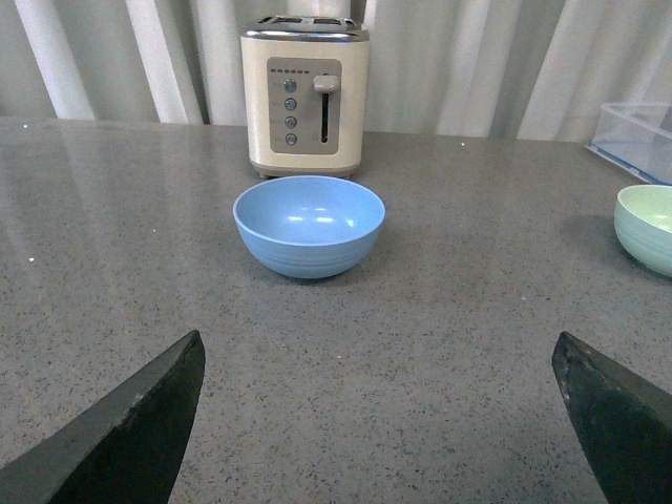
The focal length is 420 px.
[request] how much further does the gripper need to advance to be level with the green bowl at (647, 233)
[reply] 27.4cm
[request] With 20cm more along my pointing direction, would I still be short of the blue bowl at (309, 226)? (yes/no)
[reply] yes
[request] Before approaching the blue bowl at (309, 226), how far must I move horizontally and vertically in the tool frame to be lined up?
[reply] left by 3.6cm and down by 12.5cm
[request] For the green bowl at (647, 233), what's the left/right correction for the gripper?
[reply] right by 28.7cm
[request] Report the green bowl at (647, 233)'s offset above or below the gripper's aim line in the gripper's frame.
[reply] down by 10.7cm
